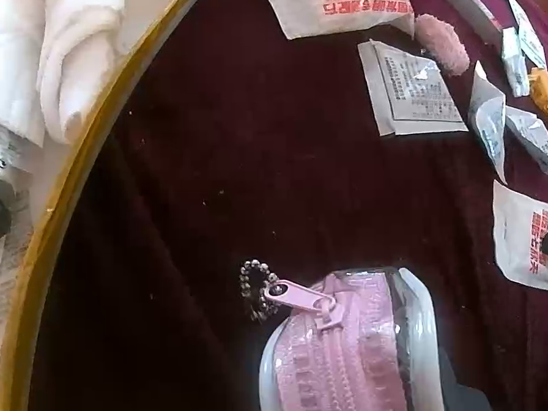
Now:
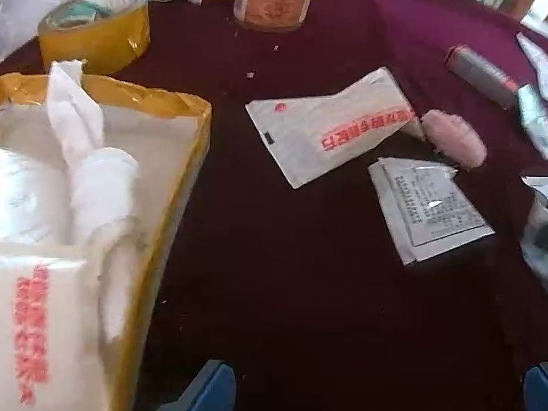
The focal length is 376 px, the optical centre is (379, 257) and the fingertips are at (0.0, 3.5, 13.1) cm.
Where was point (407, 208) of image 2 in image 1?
[393, 85]
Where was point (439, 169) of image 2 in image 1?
[427, 61]
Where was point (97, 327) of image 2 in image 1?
[51, 107]
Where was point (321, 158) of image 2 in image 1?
[319, 20]
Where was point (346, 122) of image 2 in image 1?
out of view
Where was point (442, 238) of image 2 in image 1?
[421, 120]
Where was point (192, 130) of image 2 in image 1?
out of view
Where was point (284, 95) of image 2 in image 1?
out of view
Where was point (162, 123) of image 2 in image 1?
out of view
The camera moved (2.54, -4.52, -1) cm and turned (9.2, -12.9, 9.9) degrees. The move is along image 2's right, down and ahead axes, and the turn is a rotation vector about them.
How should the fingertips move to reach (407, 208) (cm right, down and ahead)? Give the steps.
Match in image 1: (393, 85)
Lens distortion: too large to triangulate
Estimated depth ≈ 24.0 cm
Right of the camera = (x - centre x) * depth / focal length = (407 - 379) * 24.0 / 376 = 1.8 cm
Down from the camera = (y - centre y) * depth / focal length = (208 - 257) * 24.0 / 376 = -3.1 cm
From the fingertips = (right, down, depth) - fingertips = (1.8, -3.1, 24.0) - (0.0, 3.5, 13.1) = (1.8, -6.6, 10.9) cm
Between the fingers? no
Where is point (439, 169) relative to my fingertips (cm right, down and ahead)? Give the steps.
Match in image 1: (427, 61)
Lens distortion: too large to triangulate
Estimated depth ≈ 25.3 cm
Right of the camera ≈ 4.1 cm
Down from the camera ≈ -6.1 cm
From the fingertips = (right, down, depth) - fingertips = (4.1, -6.1, 25.3) - (0.0, 3.5, 13.1) = (4.1, -9.6, 12.2) cm
Between the fingers? no
